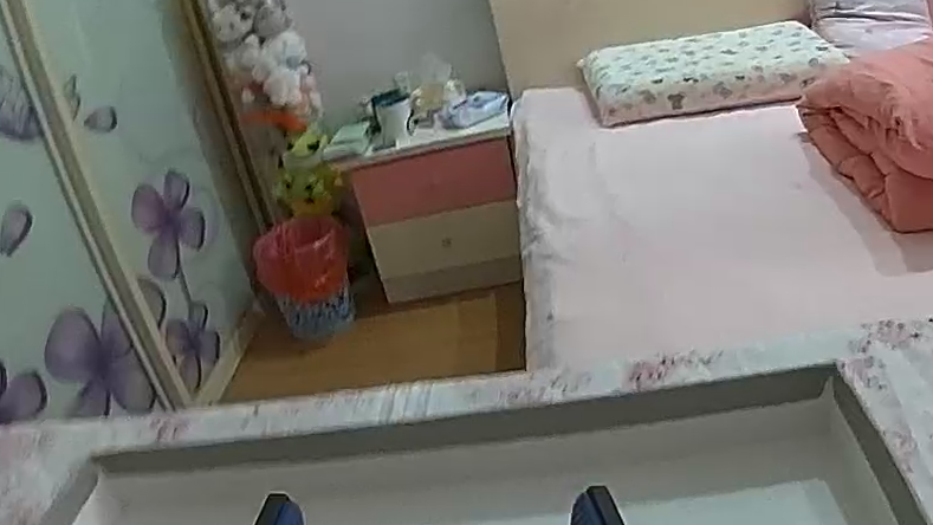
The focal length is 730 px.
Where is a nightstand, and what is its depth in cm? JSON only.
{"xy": [436, 200], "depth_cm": 193.2}
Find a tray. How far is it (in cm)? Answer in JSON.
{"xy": [765, 484], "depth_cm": 24.5}
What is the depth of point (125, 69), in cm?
165.9
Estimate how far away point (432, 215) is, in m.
1.955
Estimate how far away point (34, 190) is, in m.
1.318
